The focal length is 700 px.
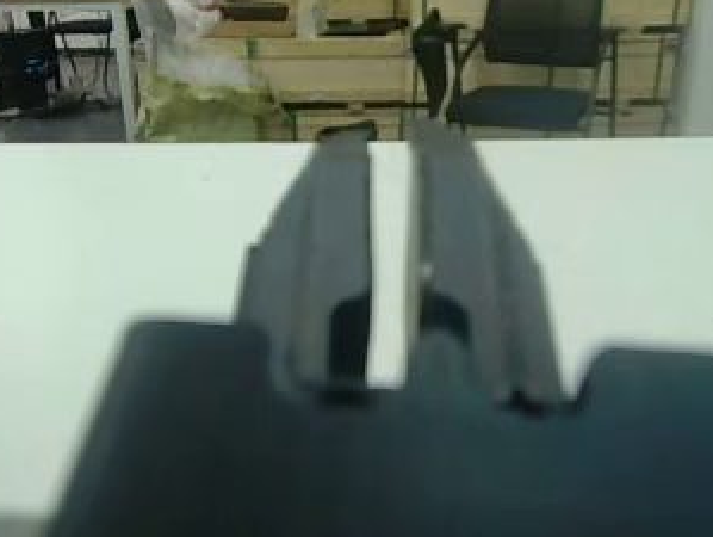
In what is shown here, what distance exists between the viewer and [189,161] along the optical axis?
658 mm

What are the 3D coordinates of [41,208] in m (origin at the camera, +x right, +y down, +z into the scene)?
(-0.239, -0.046, 0.543)

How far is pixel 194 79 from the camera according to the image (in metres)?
2.26

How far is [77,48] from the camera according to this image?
144.92 inches

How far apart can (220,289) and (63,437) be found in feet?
0.44

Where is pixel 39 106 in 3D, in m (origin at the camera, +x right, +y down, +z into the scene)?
(-1.571, -0.807, 3.492)

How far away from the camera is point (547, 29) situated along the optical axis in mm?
2387

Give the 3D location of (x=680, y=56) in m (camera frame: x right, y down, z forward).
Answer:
(1.257, -0.821, 2.622)

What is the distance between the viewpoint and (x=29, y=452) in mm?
284

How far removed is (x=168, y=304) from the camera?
0.39m

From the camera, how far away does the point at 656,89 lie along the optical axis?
266.2 cm

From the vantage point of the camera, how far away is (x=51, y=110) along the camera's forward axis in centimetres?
355.8

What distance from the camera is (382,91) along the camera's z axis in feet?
8.23
